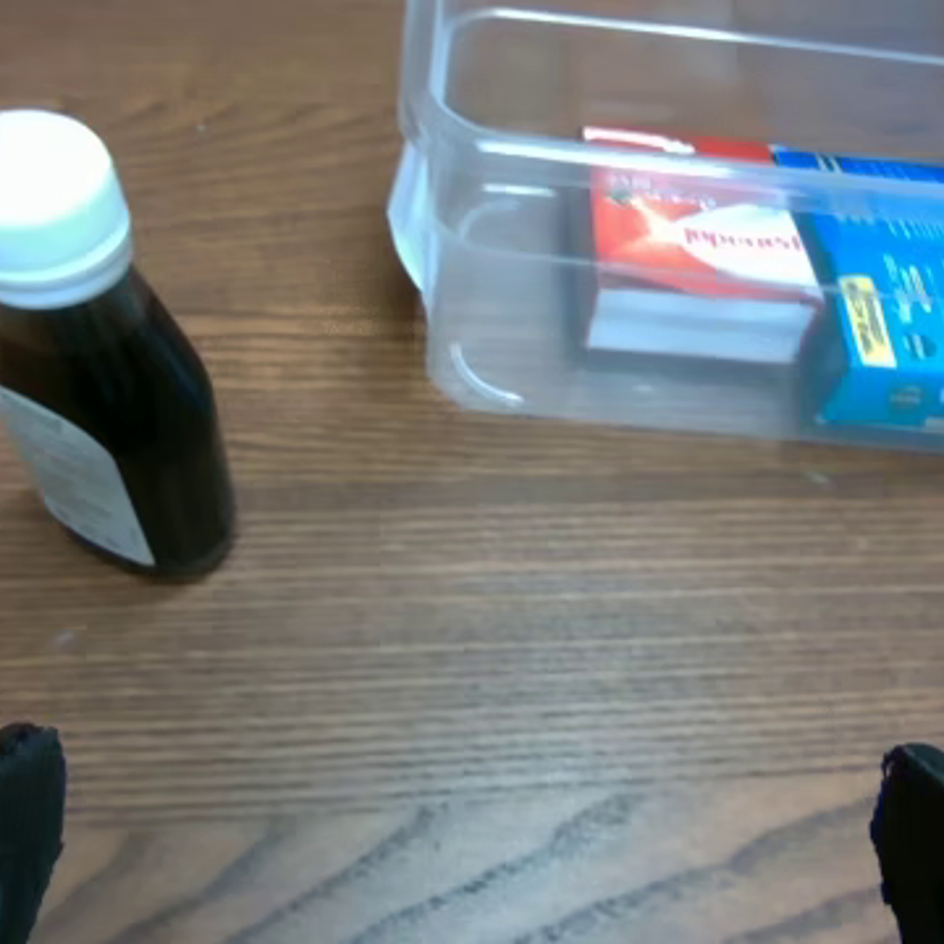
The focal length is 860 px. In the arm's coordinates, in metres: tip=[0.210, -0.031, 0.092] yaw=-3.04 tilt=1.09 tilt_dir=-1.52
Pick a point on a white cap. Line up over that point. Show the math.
White cap: pixel (19, 174)
Going straight down, the gripper lands at: (410, 925)
Offset right in the image: about -0.074 m
Offset up in the image: about 0.091 m
Image right, in the arm's axes = (cos(yaw), sin(yaw)) = (cos(-3.04), sin(-3.04)) = (-0.995, -0.101)
Image up, in the arm's axes = (-sin(yaw), cos(yaw)) = (0.101, -0.995)
Move = offset right * image right + offset up * image up = -0.074 * (-0.995, -0.101) + 0.091 * (0.101, -0.995) = (0.083, -0.083) m
Goal = tip + move = (0.210, -0.031) + (0.083, -0.083) = (0.293, -0.114) m
Length of the move = sqrt(0.083^2 + (-0.083)^2) = 0.117 m
Lined up before the move (within 0.02 m)? 0.117 >= 0.02, so no
